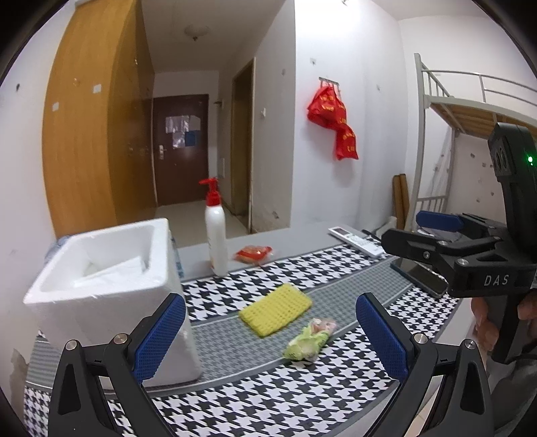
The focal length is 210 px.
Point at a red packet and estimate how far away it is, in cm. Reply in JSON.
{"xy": [253, 252], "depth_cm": 47.7}
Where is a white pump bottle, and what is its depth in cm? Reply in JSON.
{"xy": [214, 228], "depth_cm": 38.2}
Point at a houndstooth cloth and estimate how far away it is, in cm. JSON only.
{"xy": [268, 396], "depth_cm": 19.3}
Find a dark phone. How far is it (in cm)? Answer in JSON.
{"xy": [419, 275], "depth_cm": 39.5}
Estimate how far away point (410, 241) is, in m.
0.115
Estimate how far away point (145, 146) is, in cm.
238.0
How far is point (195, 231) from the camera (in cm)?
246.9
